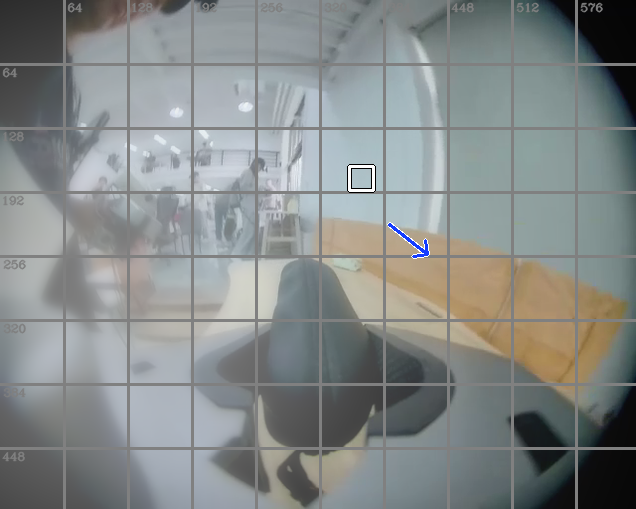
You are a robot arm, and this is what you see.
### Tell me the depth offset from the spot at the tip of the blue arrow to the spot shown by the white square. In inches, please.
18.6 in

